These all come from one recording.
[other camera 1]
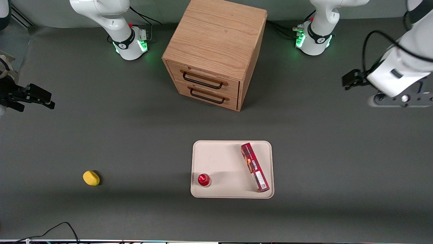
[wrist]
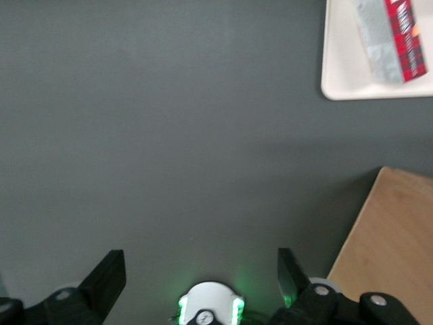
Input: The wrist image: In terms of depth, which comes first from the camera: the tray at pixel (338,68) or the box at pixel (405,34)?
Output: the box
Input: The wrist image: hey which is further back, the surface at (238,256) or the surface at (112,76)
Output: the surface at (238,256)
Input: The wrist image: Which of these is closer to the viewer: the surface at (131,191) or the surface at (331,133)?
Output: the surface at (331,133)
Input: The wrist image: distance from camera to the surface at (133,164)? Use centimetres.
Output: 65.3 centimeters
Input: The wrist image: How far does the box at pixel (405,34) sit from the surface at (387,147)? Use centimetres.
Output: 24.3 centimeters
